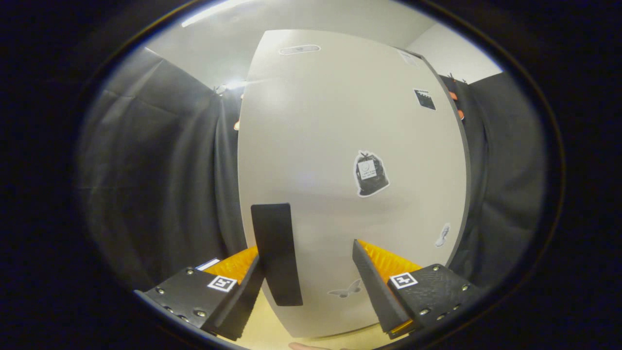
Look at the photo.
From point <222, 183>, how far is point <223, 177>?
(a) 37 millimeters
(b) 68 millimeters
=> a
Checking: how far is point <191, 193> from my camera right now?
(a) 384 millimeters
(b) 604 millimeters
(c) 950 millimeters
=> b
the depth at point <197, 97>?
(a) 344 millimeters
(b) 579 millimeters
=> b
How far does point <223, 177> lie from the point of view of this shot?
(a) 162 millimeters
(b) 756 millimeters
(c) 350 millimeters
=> b
